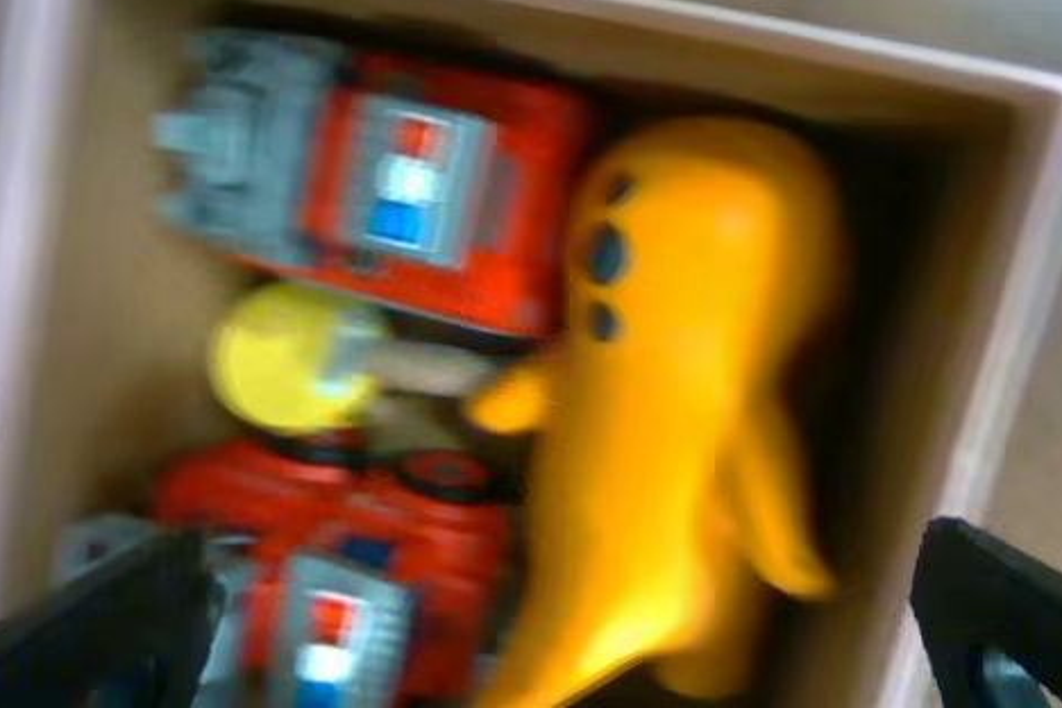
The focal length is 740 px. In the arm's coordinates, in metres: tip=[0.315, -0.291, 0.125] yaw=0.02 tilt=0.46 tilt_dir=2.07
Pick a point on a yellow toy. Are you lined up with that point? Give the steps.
Yellow toy: at (668, 489)
Going straight down, the gripper lands at: (635, 441)
Offset right in the picture ≈ 0.007 m
Offset up in the picture ≈ -0.010 m
Picture right, in the arm's axes = (cos(yaw), sin(yaw)) = (cos(0.02), sin(0.02)) = (1.000, 0.020)
Picture up, in the arm's axes = (-sin(yaw), cos(yaw)) = (-0.020, 1.000)
Move = offset right × picture right + offset up × picture up = 0.007 × (1.000, 0.020) + (-0.010) × (-0.020, 1.000) = (0.007, -0.010) m
Goal = tip + move = (0.315, -0.291) + (0.007, -0.010) = (0.322, -0.301) m
Distance to move = √(0.007² + (-0.010)²) = 0.012 m
Lined up (within 0.02 m)? 0.012 < 0.02, so yes
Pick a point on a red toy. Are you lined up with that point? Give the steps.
Red toy: at (450, 141)
Going straight down, the gripper lands at: (635, 441)
Offset right in the picture ≈ -0.040 m
Offset up in the picture ≈ 0.064 m
Picture right, in the arm's axes = (cos(yaw), sin(yaw)) = (cos(0.02), sin(0.02)) = (1.000, 0.020)
Picture up, in the arm's axes = (-sin(yaw), cos(yaw)) = (-0.020, 1.000)
Move = offset right × picture right + offset up × picture up = -0.040 × (1.000, 0.020) + 0.064 × (-0.020, 1.000) = (-0.041, 0.063) m
Goal = tip + move = (0.315, -0.291) + (-0.041, 0.063) = (0.274, -0.228) m
Distance to move = √((-0.041)² + 0.063²) = 0.075 m
Lined up (within 0.02 m)? 0.075 ≥ 0.02, so no
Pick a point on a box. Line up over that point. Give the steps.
Box: at (970, 232)
Going straight down, the gripper lands at: (635, 441)
Offset right in the picture ≈ 0.063 m
Offset up in the picture ≈ 0.046 m
Picture right, in the arm's axes = (cos(yaw), sin(yaw)) = (cos(0.02), sin(0.02)) = (1.000, 0.020)
Picture up, in the arm's axes = (-sin(yaw), cos(yaw)) = (-0.020, 1.000)
Move = offset right × picture right + offset up × picture up = 0.063 × (1.000, 0.020) + 0.046 × (-0.020, 1.000) = (0.062, 0.047) m
Goal = tip + move = (0.315, -0.291) + (0.062, 0.047) = (0.377, -0.244) m
Distance to move = √(0.062² + 0.047²) = 0.078 m
Lined up before the move (within 0.02 m)? 0.078 ≥ 0.02, so no
